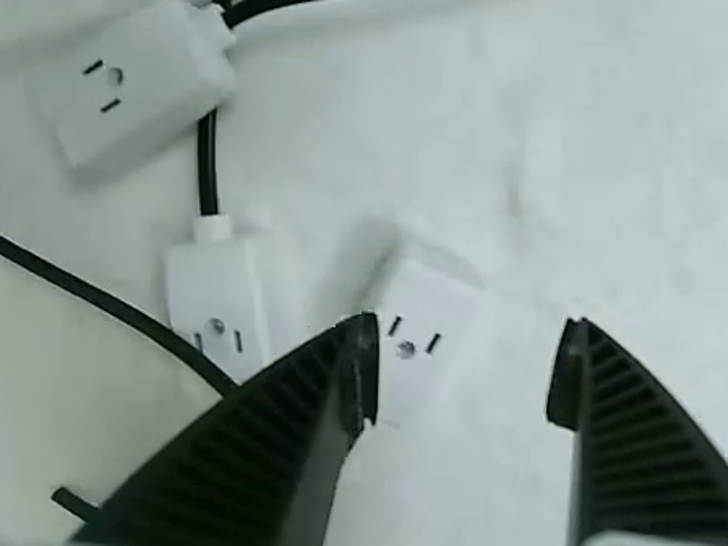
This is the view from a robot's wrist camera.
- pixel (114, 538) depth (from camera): 86 mm
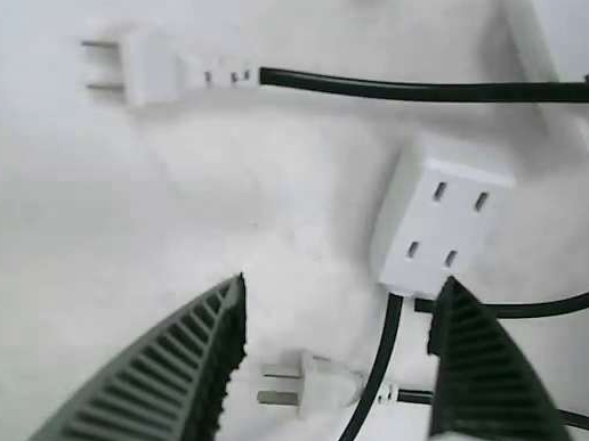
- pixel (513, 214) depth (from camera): 162 mm
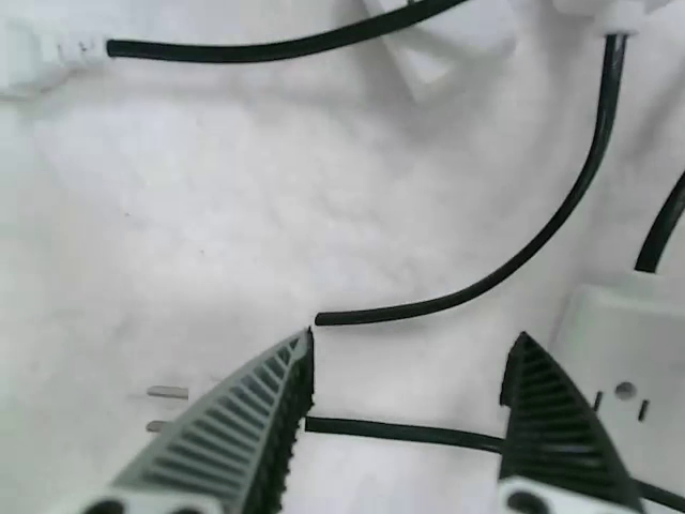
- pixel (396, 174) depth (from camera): 135 mm
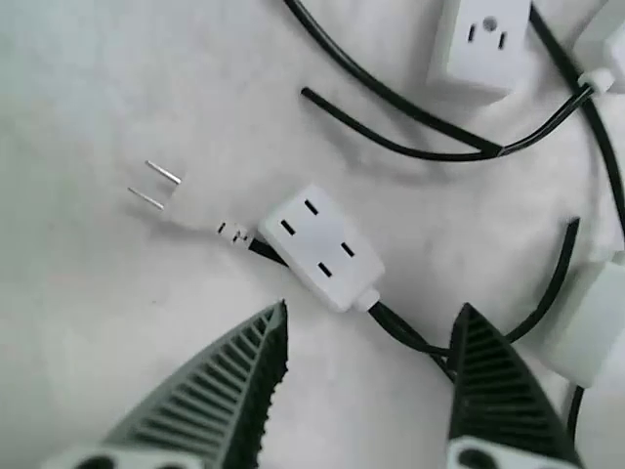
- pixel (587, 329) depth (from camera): 178 mm
